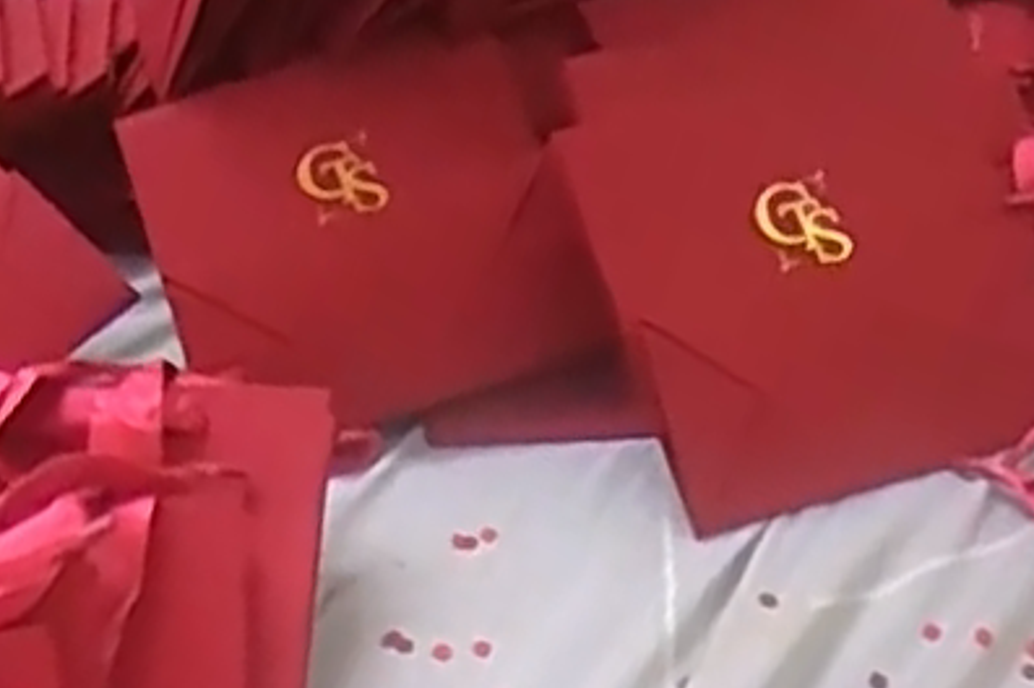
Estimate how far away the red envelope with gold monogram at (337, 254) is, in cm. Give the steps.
Edge pixels: (168, 300), (557, 173)
True span ≈ 14.0 cm
Span in pixels = sqrt((557 - 168)^2 + (300 - 173)^2) = 409 px
Focal length ≈ 1600 px
Depth = focal length * true span / span in pixels = 1600 * 14.0 / 409 = 54.8 cm
